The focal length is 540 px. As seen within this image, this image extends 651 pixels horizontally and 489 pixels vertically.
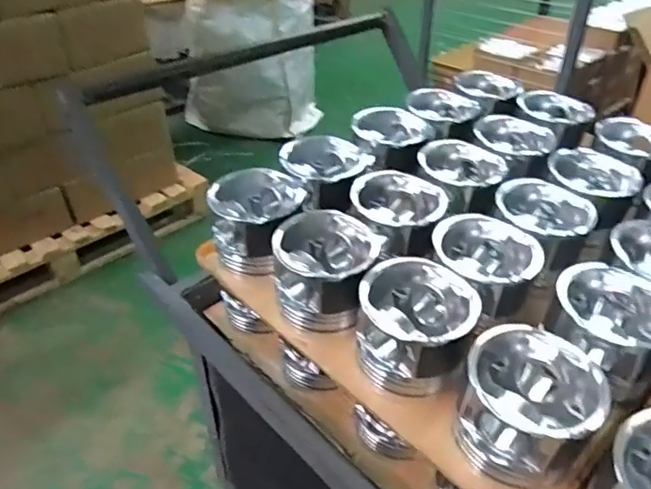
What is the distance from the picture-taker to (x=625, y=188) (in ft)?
2.377

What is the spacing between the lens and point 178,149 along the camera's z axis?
101.85 inches

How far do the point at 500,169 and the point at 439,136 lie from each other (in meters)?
0.129

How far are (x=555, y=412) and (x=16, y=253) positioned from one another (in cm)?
181.2

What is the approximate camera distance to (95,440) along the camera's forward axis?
4.731 ft

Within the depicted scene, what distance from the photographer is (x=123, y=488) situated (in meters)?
1.206

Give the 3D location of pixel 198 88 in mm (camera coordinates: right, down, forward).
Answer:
(-582, -711, 2516)

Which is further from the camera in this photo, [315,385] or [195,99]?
[195,99]

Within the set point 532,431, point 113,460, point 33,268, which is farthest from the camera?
point 33,268

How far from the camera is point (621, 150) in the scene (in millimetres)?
811

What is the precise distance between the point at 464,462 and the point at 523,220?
294 millimetres

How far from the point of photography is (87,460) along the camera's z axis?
4.621ft

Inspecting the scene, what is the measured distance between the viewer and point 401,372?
1.700 ft

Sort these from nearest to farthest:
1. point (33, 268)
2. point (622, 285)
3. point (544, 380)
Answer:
point (544, 380)
point (622, 285)
point (33, 268)

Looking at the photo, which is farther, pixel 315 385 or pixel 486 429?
pixel 315 385

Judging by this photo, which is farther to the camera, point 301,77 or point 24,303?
point 301,77

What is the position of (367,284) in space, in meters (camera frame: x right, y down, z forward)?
(0.041, 0.040, 0.532)

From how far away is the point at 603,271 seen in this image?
0.568 metres

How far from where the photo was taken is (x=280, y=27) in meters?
2.472

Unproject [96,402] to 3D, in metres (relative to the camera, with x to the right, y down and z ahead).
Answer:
(-0.649, 0.448, 1.517)

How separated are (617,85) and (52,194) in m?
2.424

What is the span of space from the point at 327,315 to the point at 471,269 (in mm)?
162

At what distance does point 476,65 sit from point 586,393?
215.5 cm
